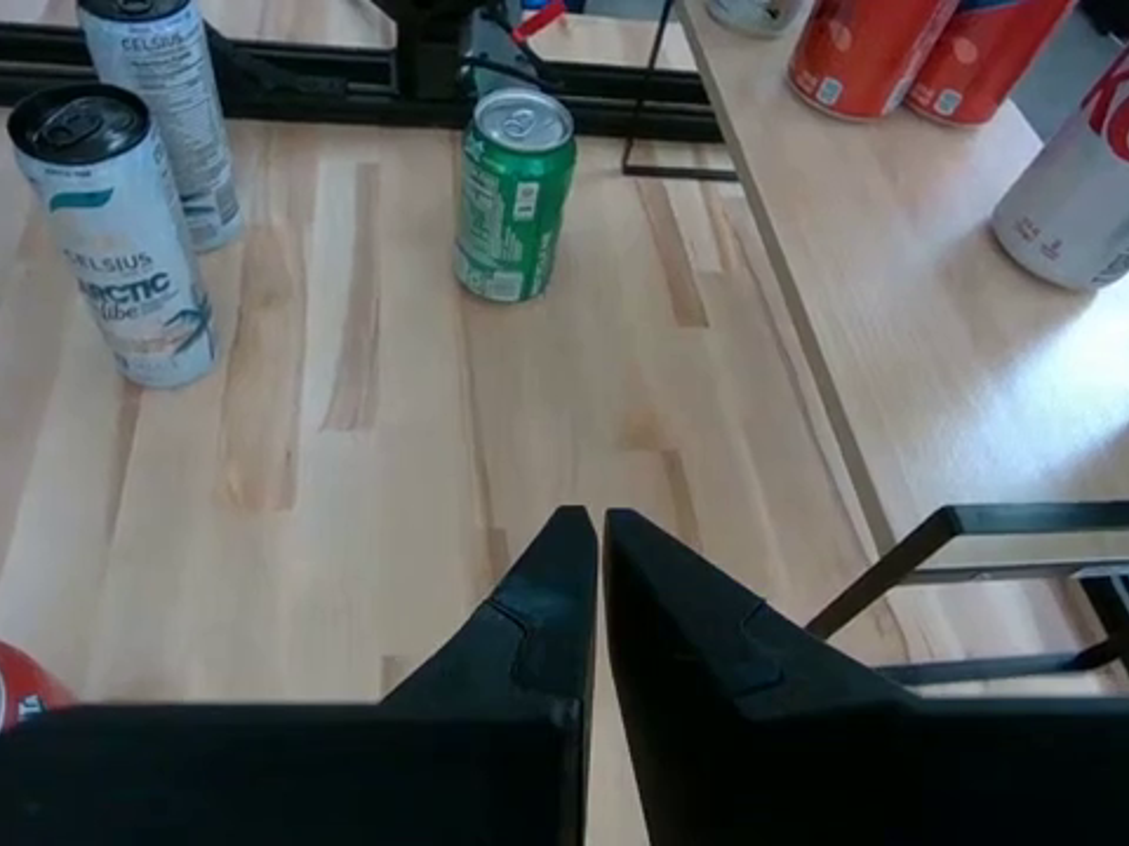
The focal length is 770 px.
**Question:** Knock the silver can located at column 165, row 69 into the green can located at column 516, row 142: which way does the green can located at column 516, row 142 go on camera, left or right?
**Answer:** Right.

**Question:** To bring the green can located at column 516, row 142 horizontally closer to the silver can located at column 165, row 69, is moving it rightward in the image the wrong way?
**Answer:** Yes.

